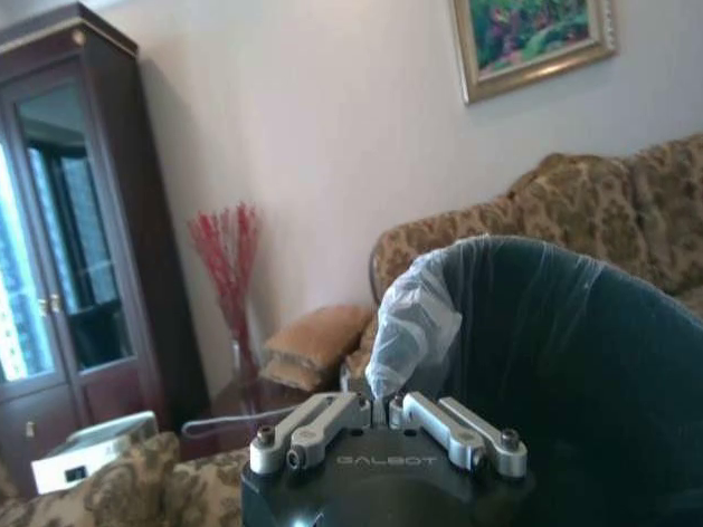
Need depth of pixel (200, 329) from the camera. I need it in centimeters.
Approx. 220.9cm.

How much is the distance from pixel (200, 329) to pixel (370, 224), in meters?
Approx. 1.137m.

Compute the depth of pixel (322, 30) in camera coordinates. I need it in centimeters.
Approx. 204.0cm.

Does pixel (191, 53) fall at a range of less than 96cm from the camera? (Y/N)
N.

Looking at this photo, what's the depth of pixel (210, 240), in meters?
Approx. 1.942m.

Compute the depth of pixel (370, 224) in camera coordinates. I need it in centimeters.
Approx. 208.6cm.

